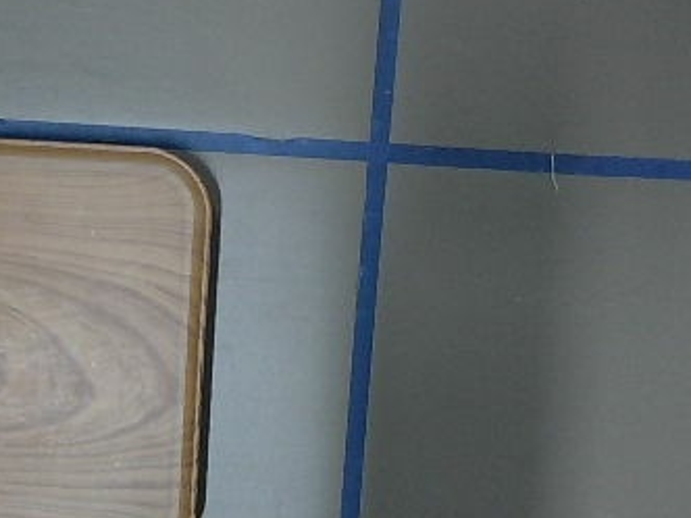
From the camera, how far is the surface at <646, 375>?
20 in or so.
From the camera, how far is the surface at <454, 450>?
20 in or so.
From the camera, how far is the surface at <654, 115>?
19 in or so.
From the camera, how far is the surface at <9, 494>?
20 in or so.
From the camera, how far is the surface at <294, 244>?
19 in or so.
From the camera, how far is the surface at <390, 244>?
19 in or so.
